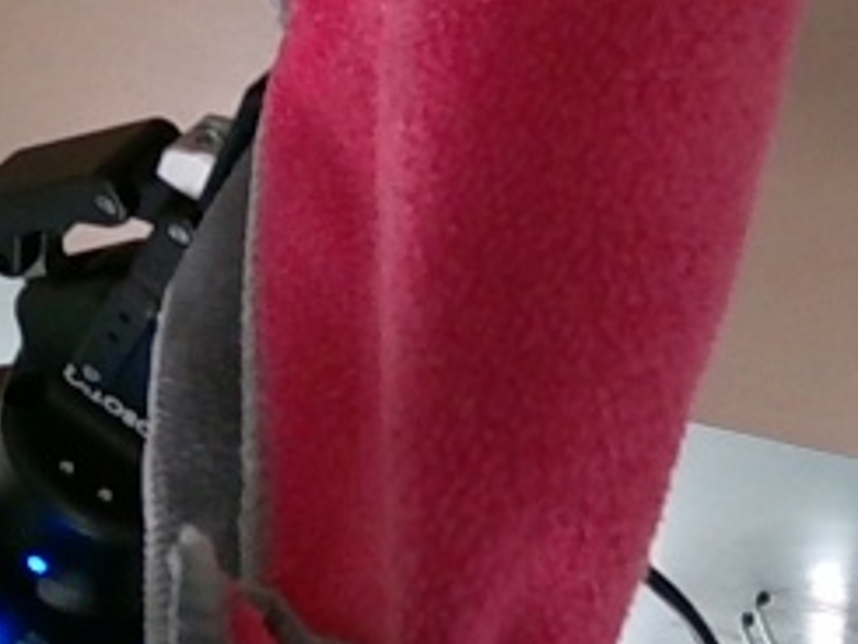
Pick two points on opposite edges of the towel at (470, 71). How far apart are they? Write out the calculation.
Actual size ≈ 7.1 cm
Endpoints: (289, 16), (758, 160)
Size in the image = √((758 - 289)² + (160 - 16)²) = 491 px
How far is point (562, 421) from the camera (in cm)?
16.1
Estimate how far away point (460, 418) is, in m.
0.162
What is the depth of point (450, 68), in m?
0.173
